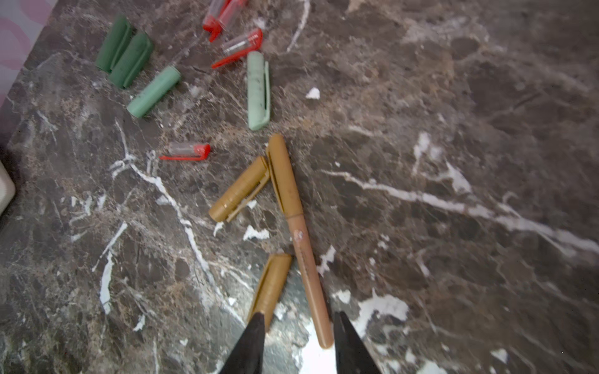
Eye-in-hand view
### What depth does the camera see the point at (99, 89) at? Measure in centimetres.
22.8 centimetres

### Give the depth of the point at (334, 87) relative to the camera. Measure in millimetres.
160 millimetres

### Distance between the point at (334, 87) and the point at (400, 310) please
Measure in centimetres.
15.1 centimetres

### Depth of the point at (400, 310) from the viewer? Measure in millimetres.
131 millimetres

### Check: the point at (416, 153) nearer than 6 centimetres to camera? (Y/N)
N

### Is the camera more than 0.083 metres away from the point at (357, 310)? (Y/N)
Y

